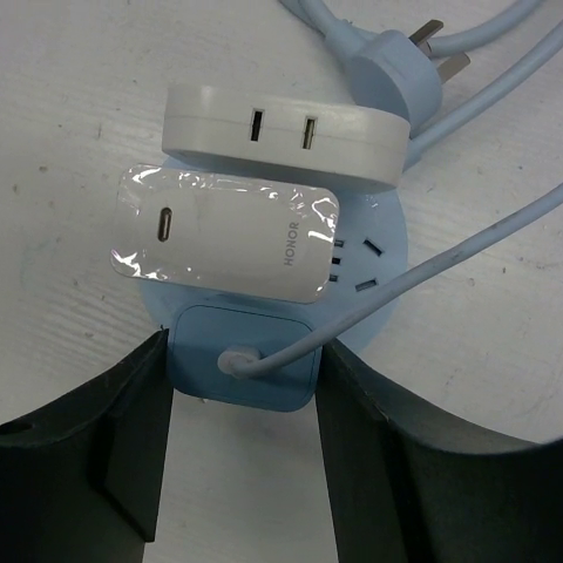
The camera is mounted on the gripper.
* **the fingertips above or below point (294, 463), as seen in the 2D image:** above
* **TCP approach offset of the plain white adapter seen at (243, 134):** 1.7 cm
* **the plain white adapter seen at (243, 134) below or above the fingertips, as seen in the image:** above
